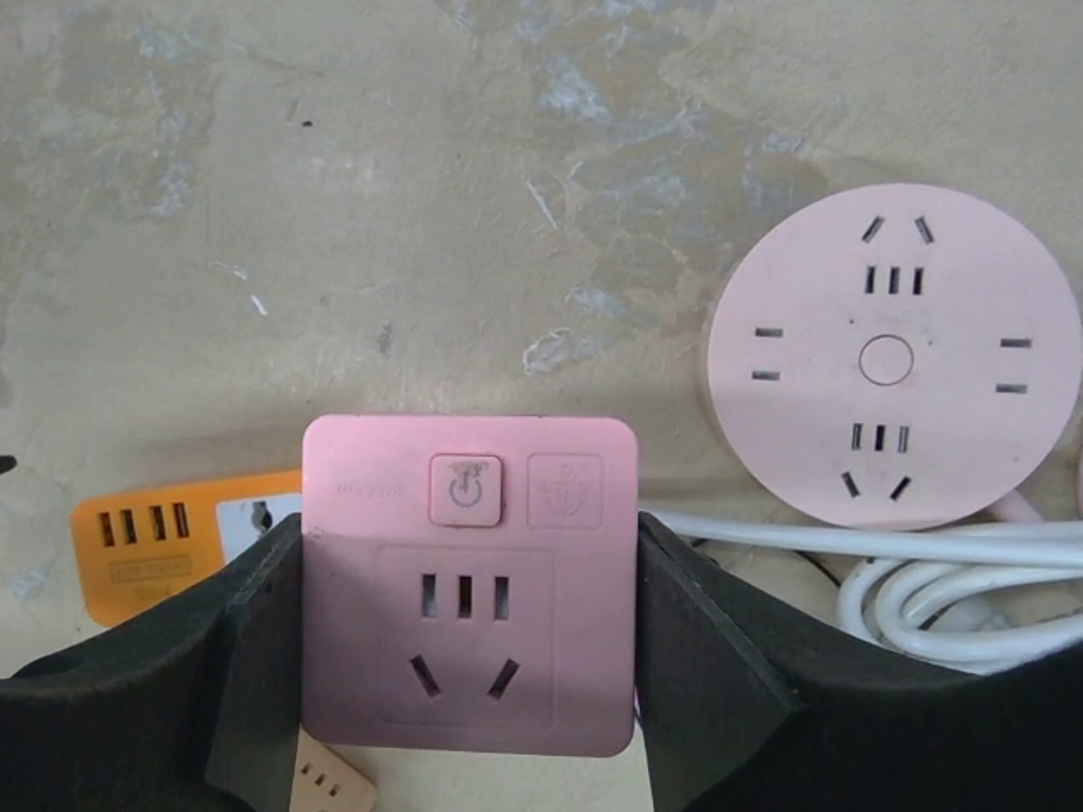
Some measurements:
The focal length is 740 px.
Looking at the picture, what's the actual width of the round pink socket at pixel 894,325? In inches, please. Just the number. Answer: 4.0
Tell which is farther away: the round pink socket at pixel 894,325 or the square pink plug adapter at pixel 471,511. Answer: round pink socket
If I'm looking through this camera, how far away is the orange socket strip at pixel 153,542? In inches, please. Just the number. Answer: 10.3
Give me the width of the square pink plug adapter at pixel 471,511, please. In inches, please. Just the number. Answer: 2.2
